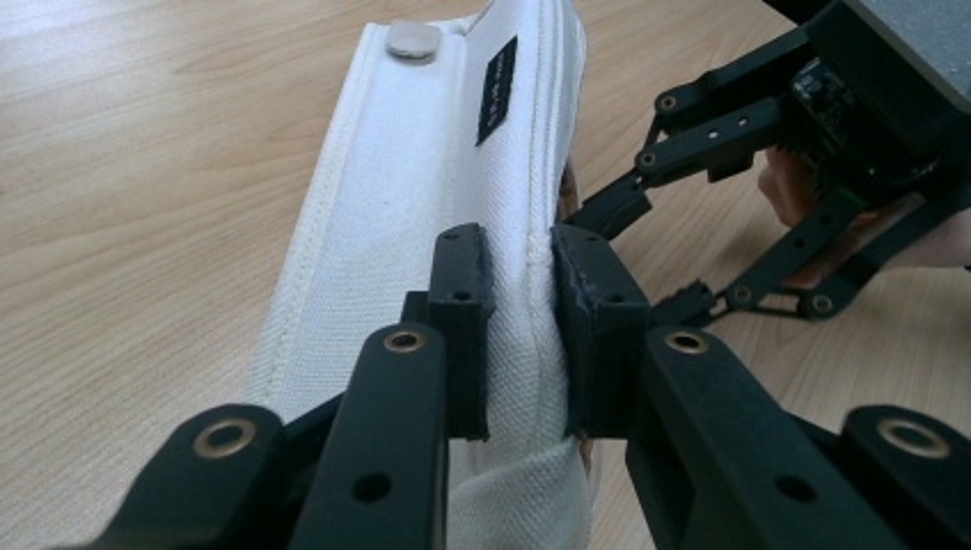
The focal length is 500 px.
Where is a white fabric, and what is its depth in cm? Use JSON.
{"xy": [408, 182], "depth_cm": 20.9}
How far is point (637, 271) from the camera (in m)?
0.237
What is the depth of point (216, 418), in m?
0.062
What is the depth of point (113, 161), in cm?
19.1
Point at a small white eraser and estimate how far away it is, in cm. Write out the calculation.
Position in the image: (413, 37)
Opposite edges: (387, 36), (437, 44)
Apparent size = sqrt((437 - 387)**2 + (44 - 36)**2) = 51 px
True size ~ 2.5 cm
Depth = focal length * true size / apparent size = 500 * 2.5 / 51 = 24.5 cm
